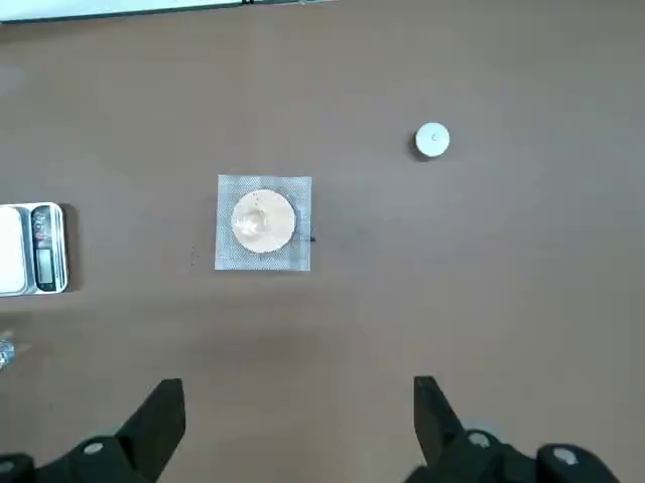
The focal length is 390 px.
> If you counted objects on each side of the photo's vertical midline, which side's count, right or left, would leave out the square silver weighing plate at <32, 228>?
Right.
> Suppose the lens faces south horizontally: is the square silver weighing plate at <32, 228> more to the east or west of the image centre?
East.
